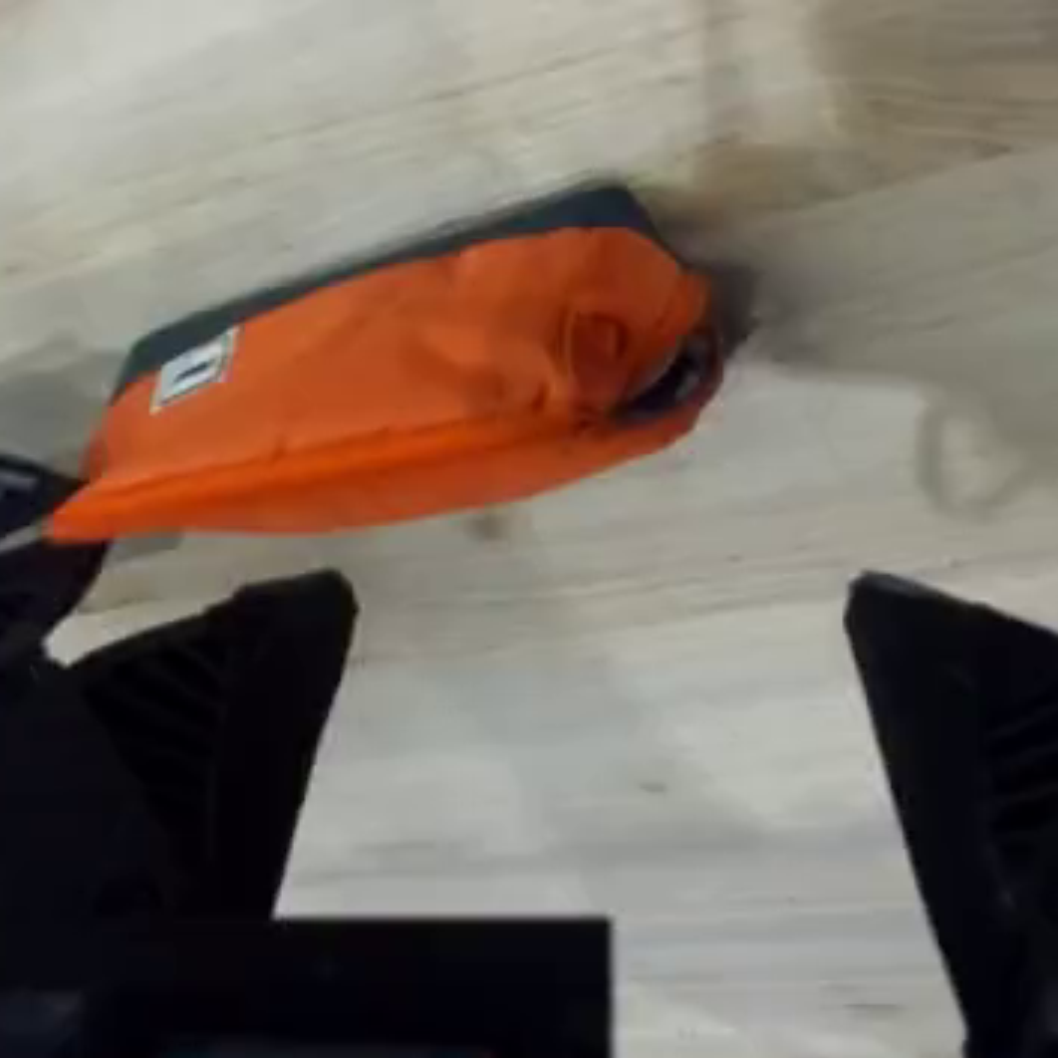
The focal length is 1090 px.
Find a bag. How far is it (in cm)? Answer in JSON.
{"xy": [398, 378], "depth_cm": 30.5}
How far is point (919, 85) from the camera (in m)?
0.316
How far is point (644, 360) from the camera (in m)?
0.297
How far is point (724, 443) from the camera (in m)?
0.377
